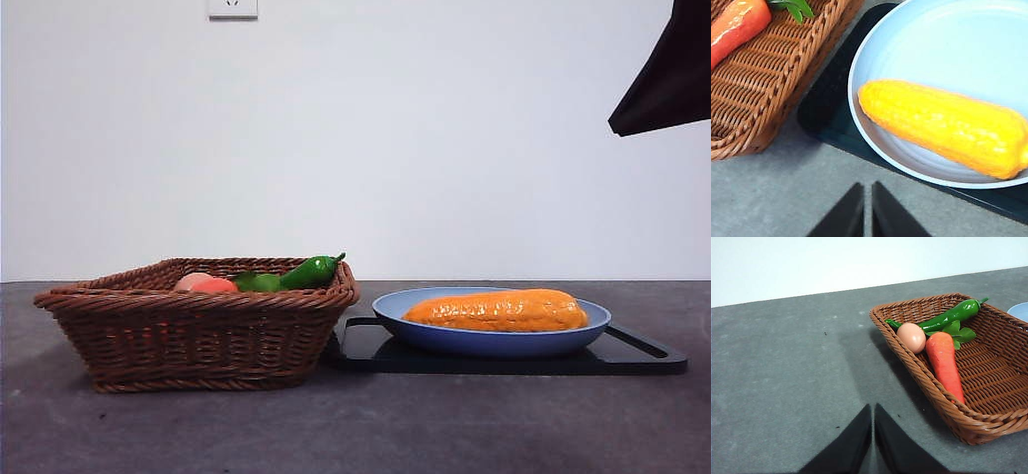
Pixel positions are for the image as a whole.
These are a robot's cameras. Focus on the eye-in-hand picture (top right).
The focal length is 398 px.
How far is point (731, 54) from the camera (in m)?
0.413
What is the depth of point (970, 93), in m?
0.316
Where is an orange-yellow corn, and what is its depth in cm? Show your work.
Pixel: (947, 125)
Edge pixels: (938, 154), (955, 94)
Apparent size = sqrt((955 - 938)**2 + (154 - 94)**2) = 62 px
Physical size ~ 4.3 cm
Distance = focal length * physical size / apparent size = 398 * 4.3 / 62 = 27.6 cm
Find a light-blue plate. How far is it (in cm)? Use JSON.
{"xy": [1001, 29], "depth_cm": 34.0}
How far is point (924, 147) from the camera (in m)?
0.280
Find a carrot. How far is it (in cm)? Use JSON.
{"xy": [712, 47], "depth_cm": 38.6}
